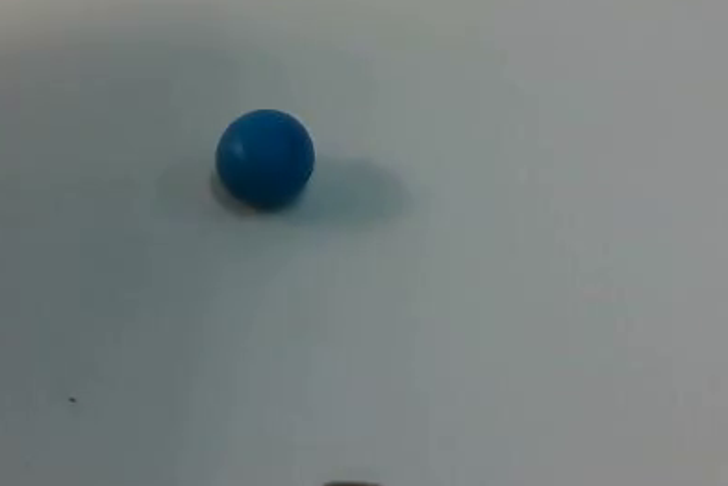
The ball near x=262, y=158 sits 48.9 centimeters from the camera.
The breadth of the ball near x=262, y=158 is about 4.4 centimeters.
